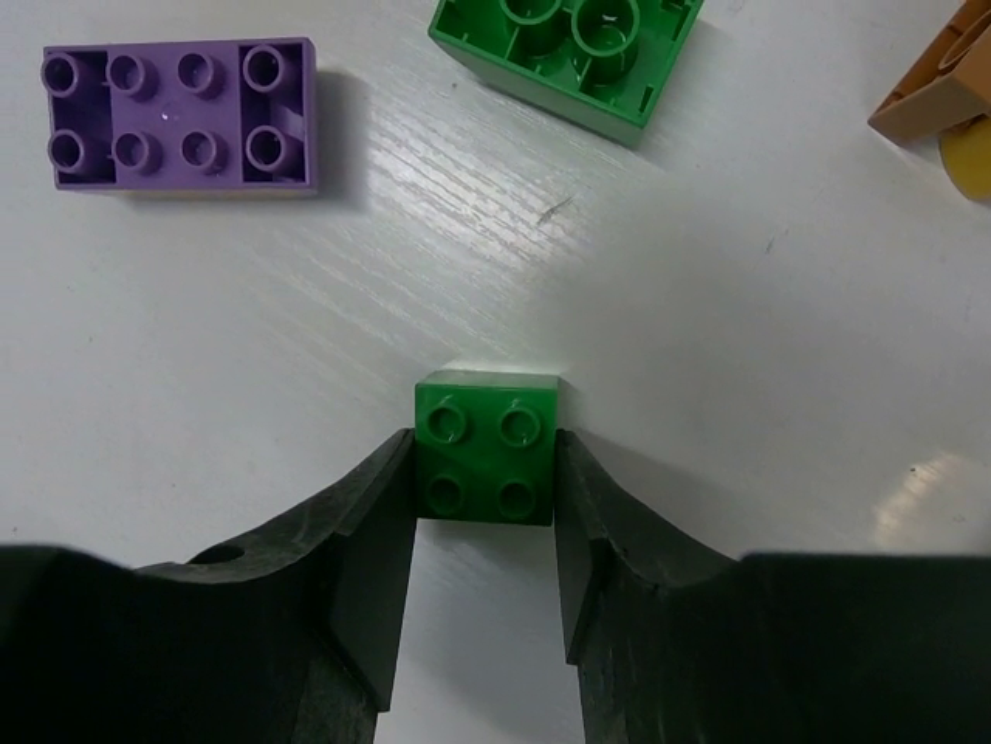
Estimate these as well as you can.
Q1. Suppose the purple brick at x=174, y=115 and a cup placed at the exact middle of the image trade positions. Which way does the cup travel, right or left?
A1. left

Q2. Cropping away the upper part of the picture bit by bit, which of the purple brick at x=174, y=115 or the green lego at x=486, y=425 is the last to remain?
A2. the green lego

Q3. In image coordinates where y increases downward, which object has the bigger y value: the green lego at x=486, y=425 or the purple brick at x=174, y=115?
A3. the green lego

